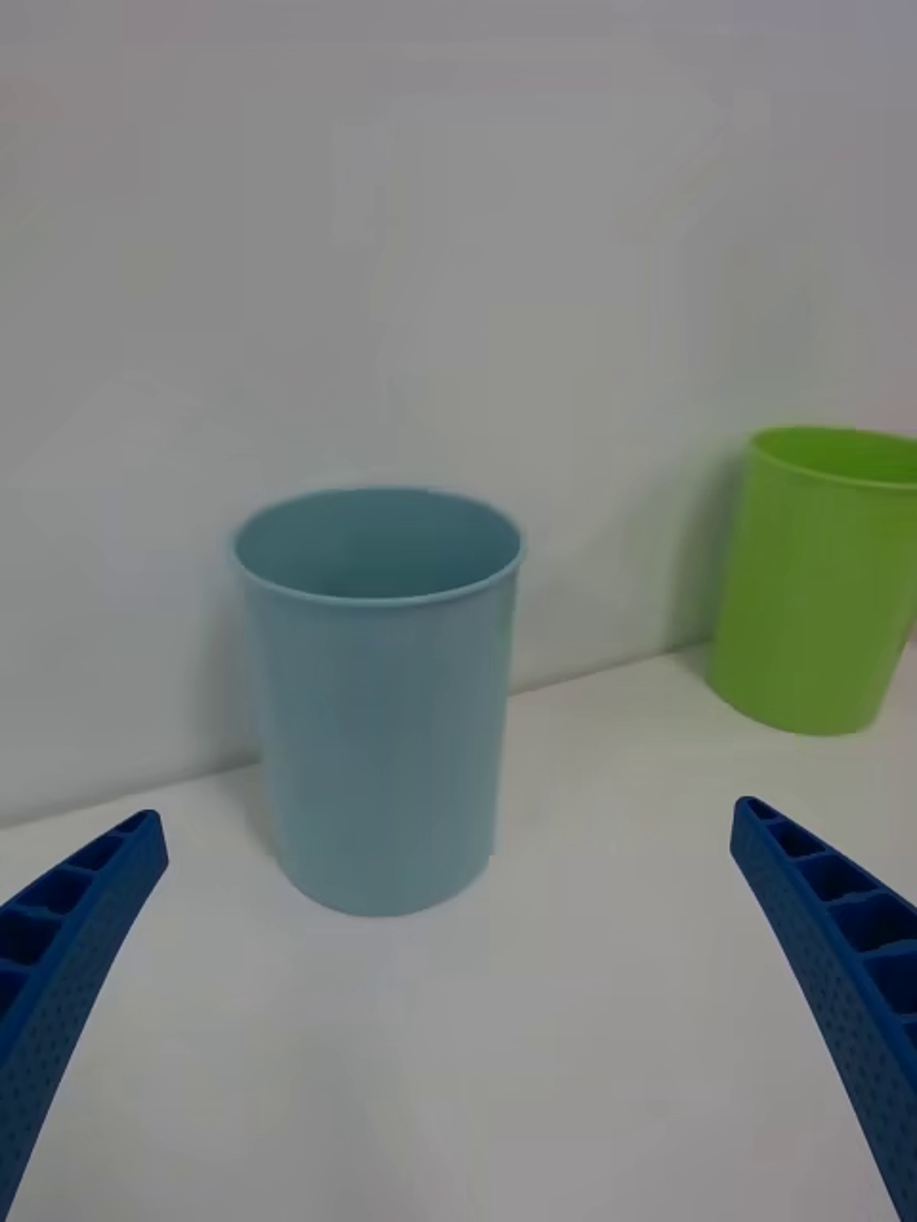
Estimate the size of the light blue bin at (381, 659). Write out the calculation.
True size ≈ 26.2 cm
Opposite edges: (375, 490), (403, 911)
Size in pixels = √((403 − 375)² + (911 − 490)²) = 422 px
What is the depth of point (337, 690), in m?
0.371
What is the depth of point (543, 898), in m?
0.468
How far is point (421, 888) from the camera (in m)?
0.453
